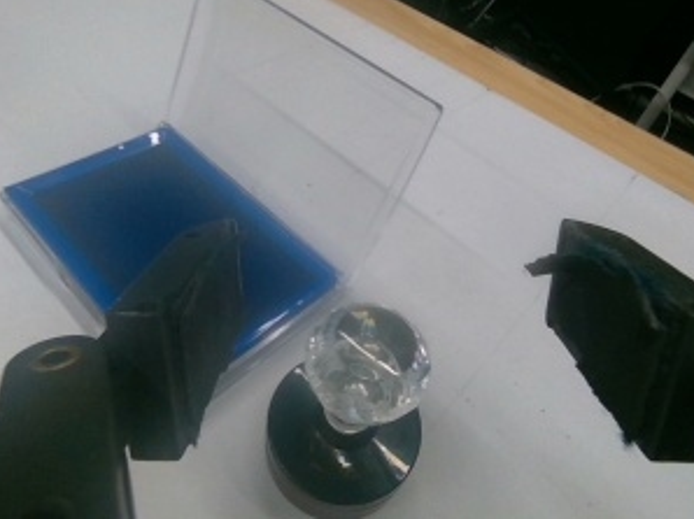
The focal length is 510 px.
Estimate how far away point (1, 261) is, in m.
0.22
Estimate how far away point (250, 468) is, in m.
0.18
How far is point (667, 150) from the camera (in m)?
0.40
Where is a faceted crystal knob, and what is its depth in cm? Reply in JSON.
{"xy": [369, 364], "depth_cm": 13.3}
